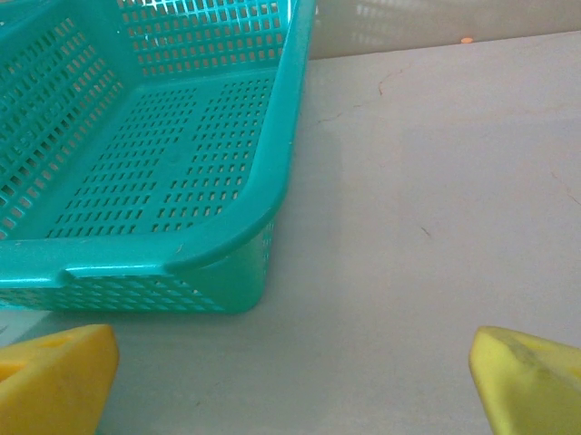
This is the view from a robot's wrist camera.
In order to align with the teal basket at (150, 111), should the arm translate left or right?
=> Left
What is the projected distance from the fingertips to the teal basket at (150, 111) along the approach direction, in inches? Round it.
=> Roughly 12 in
